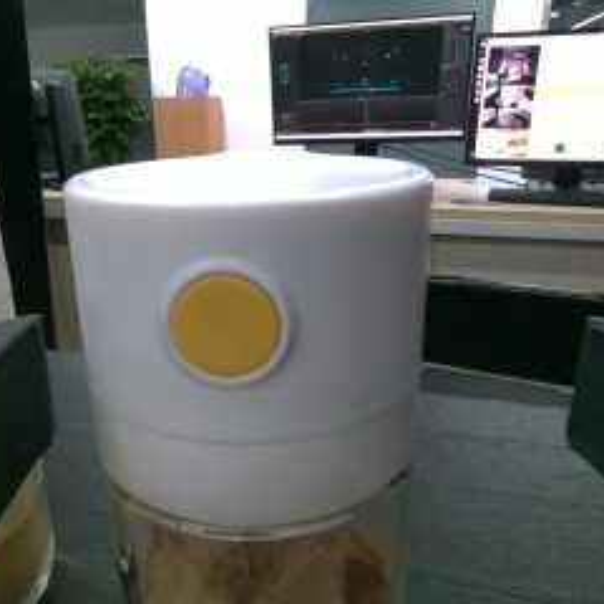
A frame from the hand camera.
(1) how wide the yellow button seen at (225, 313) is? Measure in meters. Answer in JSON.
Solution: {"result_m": 0.014}
